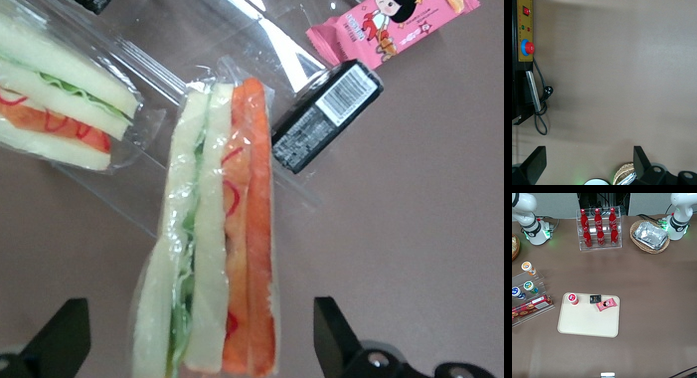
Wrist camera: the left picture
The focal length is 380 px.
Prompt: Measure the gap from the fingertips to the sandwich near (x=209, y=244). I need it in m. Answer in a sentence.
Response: The Euclidean distance from the gripper fingertips to the sandwich near (x=209, y=244) is 0.024 m.

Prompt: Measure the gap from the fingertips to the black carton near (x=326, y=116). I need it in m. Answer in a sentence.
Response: The Euclidean distance from the gripper fingertips to the black carton near (x=326, y=116) is 0.129 m.

